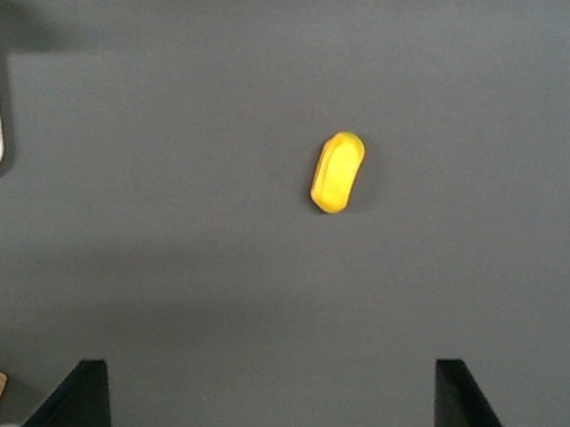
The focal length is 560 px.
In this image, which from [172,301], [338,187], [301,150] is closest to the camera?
[338,187]

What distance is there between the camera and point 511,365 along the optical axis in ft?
2.12

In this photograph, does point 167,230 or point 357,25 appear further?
point 167,230

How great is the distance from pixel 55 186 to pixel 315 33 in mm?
322

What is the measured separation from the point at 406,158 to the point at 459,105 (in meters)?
0.08

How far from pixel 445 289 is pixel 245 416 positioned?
0.900ft

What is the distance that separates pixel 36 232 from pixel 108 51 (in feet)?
0.70

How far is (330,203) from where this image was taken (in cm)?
56.2

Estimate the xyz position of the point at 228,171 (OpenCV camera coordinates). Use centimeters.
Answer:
(-6.1, -4.5, 59.6)

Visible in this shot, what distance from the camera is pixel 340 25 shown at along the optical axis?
22.07 inches

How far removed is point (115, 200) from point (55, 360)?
7.96 inches

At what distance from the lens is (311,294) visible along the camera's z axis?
0.63m

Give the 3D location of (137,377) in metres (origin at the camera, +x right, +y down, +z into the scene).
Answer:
(-0.169, 0.187, 0.651)

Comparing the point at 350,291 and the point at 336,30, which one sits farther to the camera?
the point at 350,291

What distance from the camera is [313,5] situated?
556 millimetres

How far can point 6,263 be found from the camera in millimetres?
622

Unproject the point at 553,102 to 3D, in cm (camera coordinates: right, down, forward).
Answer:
(28.7, -11.9, 57.7)

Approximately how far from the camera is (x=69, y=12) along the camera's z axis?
560 millimetres

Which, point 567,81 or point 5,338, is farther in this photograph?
point 5,338

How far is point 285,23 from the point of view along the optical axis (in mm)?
561

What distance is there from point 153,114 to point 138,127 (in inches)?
0.82

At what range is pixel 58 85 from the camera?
1.894 feet

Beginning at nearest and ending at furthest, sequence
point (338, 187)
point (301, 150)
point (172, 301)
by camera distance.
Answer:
point (338, 187)
point (301, 150)
point (172, 301)
